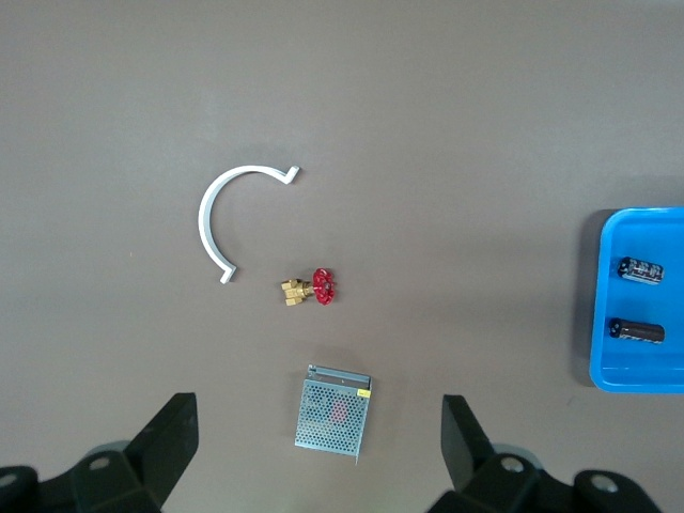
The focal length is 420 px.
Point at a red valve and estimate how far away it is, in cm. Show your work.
Location: (324, 285)
Endpoints: (323, 268), (323, 304)
Size in pixels = 304 - 268 = 36 px
Physical size ~ 5.0 cm
Distance = focal length * physical size / size in pixels = 420 * 5.0 / 36 = 58.3 cm
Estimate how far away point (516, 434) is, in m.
0.640
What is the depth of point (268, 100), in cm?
58.3
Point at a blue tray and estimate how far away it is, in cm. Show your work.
Location: (644, 234)
Endpoints: (636, 208), (636, 391)
Size in pixels = 391 - 208 = 183 px
Physical size ~ 26.2 cm
Distance = focal length * physical size / size in pixels = 420 * 26.2 / 183 = 60.1 cm
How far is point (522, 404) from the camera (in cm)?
63.2
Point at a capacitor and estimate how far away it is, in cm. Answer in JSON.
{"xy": [621, 328], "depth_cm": 57.7}
